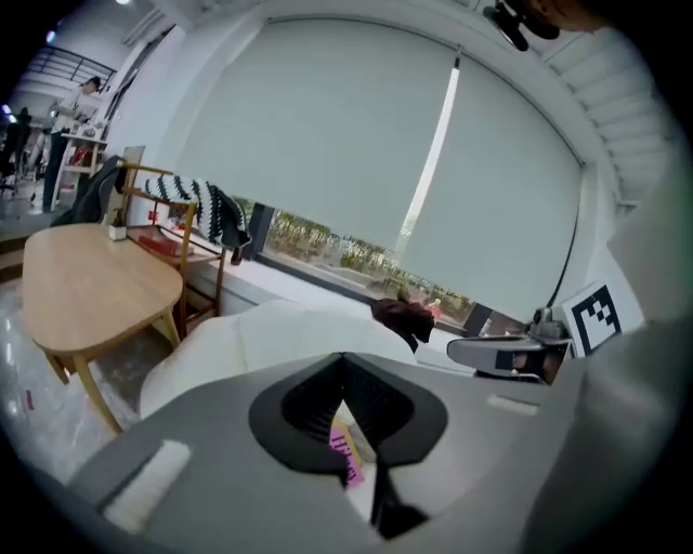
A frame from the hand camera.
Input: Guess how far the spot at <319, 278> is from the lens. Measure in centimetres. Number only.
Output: 101.6
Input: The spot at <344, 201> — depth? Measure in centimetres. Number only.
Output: 81.4
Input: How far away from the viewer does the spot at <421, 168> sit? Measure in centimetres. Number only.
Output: 74.0
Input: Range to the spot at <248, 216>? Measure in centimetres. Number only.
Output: 92.5
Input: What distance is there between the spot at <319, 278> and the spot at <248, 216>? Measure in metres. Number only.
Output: 0.607
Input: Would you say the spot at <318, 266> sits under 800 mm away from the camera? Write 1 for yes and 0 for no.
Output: 0
